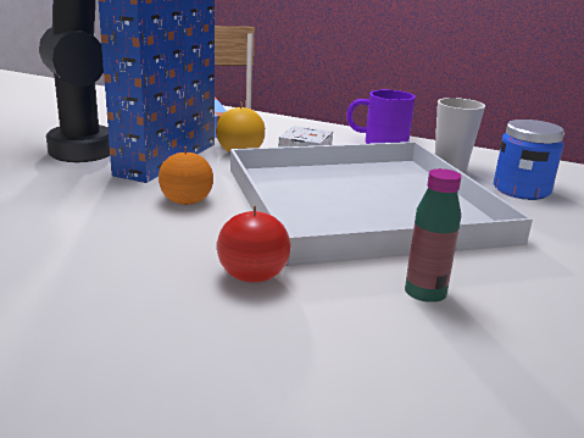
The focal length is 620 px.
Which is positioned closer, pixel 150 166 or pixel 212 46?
pixel 150 166

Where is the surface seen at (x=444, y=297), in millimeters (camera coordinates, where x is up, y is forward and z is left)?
(-78, 629, -153)

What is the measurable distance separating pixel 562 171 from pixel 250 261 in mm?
644

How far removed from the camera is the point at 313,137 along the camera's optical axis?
3.378 feet

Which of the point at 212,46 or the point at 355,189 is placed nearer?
the point at 355,189

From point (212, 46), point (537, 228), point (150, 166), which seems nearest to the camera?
point (537, 228)

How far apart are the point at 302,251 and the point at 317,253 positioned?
0.02 metres

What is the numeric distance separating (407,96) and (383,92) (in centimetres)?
4.4

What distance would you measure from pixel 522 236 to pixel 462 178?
6.07 inches

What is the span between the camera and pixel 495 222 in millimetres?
731

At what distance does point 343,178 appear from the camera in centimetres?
92.8

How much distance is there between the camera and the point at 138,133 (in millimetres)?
853

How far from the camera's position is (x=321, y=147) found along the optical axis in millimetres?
967

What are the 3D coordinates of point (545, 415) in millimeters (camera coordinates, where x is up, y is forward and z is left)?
(-150, 479, -194)

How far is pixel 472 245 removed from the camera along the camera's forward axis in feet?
2.41

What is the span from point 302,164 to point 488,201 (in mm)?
288

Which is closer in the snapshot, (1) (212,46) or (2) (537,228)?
(2) (537,228)

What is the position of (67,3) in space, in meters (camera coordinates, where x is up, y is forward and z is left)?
(0.302, 0.873, 0.314)

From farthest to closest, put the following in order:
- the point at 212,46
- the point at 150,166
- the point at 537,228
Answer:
the point at 212,46 > the point at 150,166 > the point at 537,228

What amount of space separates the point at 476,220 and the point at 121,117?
49.4 cm

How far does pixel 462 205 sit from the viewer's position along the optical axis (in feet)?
2.81

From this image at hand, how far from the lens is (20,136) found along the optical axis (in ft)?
3.45

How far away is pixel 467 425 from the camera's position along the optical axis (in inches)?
18.26
